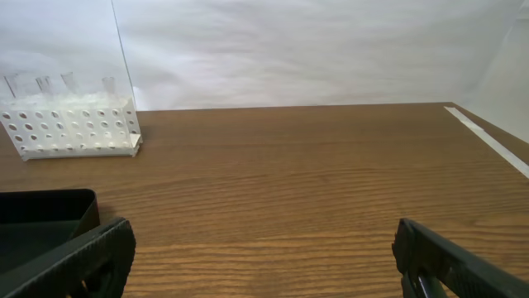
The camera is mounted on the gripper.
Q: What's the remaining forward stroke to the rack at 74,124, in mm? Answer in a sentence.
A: The rack at 74,124 lies ahead of the gripper tips, along the gripper axis, by 287mm.
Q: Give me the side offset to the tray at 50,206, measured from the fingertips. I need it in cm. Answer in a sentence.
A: The lateral offset of the tray at 50,206 from the gripper fingertips is 26.2cm left.
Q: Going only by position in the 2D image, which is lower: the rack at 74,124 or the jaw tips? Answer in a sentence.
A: The jaw tips are lower in the 2D image.
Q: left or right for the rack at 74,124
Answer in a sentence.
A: With respect to the fingers, the rack at 74,124 is located on the left.
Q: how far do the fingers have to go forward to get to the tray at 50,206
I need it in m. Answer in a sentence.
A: Counting only the direction the gripper points, the tray at 50,206 is ahead of the jaw tips by 0.142m.
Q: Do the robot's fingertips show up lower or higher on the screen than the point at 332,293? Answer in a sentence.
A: In the picture, the robot's fingertips appear higher than the point at 332,293.
